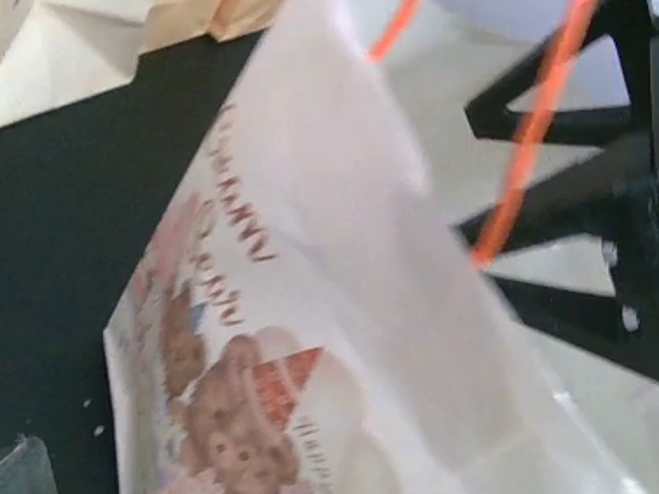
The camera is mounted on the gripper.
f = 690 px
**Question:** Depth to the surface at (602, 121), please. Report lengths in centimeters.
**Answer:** 24.8 cm

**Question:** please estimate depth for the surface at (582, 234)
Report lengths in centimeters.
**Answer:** 15.6 cm

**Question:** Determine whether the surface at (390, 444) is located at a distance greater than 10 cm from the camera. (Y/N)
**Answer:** Y

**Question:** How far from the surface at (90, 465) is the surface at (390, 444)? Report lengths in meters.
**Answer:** 0.238 m

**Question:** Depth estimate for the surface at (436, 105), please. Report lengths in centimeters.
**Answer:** 28.3 cm

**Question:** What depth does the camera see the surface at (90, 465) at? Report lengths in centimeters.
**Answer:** 36.6 cm

